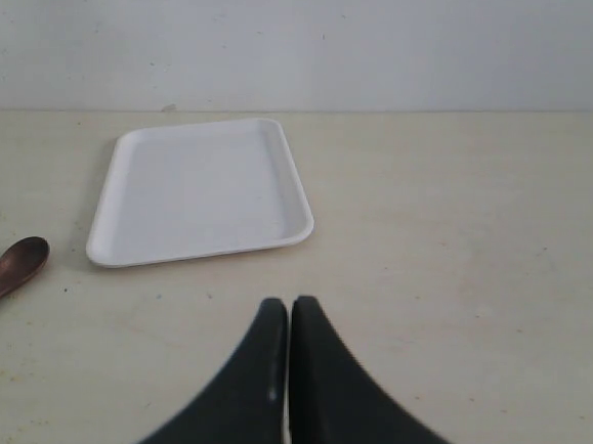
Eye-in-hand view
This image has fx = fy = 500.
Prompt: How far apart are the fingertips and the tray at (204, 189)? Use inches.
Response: 16.2

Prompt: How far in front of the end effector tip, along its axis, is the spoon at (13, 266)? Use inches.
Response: 10.5

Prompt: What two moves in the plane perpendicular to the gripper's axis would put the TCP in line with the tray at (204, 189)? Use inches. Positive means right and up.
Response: -3.4, -4.0

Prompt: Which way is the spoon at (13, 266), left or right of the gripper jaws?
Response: left

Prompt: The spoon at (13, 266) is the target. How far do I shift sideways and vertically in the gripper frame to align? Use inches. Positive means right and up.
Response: -8.7, -4.8

